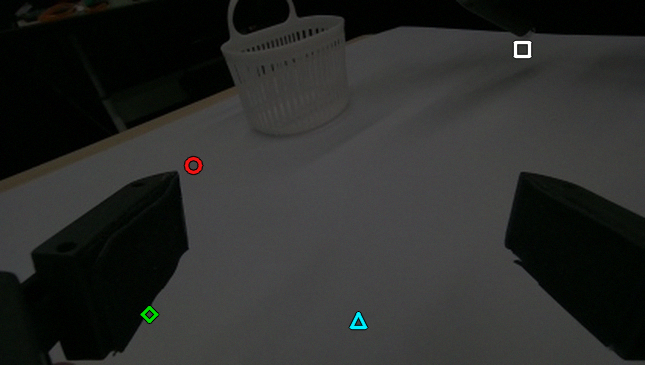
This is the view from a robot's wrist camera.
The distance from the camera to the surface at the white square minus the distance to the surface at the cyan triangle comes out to 0.306 m.
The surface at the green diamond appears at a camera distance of 0.201 m.
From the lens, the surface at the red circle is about 0.343 m away.
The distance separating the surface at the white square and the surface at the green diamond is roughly 0.566 m.
